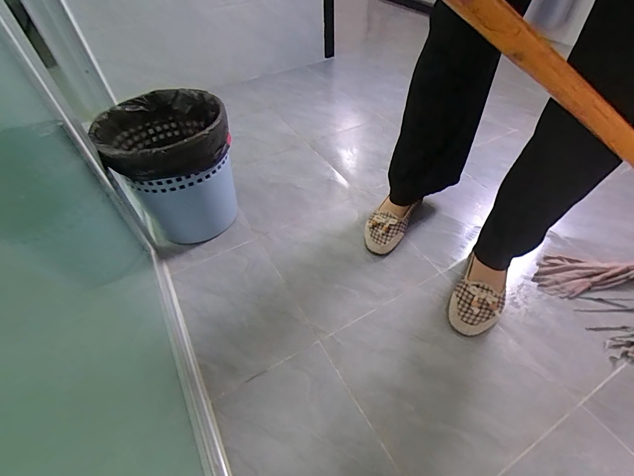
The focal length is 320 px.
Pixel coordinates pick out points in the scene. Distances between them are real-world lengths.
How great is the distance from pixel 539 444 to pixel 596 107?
1.513 ft

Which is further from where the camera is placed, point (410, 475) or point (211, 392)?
point (211, 392)

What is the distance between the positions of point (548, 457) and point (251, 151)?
1.022m

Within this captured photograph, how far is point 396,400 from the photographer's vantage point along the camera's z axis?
52.6cm

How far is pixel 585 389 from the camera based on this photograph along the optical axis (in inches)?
20.76

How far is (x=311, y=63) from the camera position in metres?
1.552

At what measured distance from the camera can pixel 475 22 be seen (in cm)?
28.6

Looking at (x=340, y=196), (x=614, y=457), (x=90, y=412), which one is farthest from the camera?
(x=340, y=196)

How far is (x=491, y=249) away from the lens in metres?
0.652

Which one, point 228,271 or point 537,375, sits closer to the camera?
point 537,375

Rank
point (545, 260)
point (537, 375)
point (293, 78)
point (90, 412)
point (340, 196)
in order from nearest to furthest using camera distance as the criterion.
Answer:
point (537, 375)
point (90, 412)
point (545, 260)
point (340, 196)
point (293, 78)

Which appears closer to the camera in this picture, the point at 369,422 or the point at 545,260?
the point at 369,422

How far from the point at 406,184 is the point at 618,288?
0.461m

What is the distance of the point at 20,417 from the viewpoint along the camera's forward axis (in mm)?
568

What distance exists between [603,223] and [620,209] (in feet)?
0.165

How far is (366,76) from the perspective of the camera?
1.513 metres

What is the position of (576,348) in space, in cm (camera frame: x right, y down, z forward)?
(46.2, 19.7, 57.8)

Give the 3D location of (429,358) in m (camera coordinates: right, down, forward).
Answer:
(0.199, 0.213, 0.574)

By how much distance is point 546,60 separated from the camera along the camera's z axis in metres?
0.311

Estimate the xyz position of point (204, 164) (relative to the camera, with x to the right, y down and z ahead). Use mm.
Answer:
(-226, -148, 653)

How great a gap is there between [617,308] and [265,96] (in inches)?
54.95

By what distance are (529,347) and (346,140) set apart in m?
0.784

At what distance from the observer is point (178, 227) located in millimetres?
783
